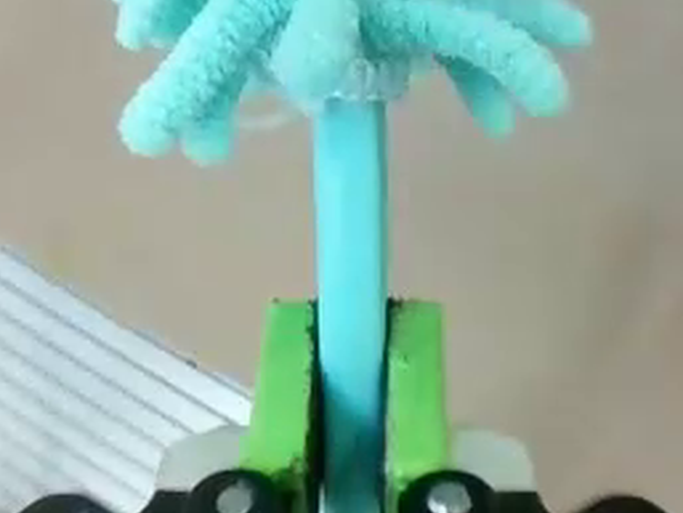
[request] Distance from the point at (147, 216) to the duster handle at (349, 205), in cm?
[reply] approximately 55.5 cm
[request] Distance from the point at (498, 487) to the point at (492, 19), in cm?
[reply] approximately 5.5 cm
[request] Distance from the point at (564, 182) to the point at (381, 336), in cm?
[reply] approximately 47.1 cm
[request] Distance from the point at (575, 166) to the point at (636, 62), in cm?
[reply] approximately 7.4 cm
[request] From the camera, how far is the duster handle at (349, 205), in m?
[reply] approximately 0.125 m
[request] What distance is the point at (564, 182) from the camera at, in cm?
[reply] approximately 58.0 cm
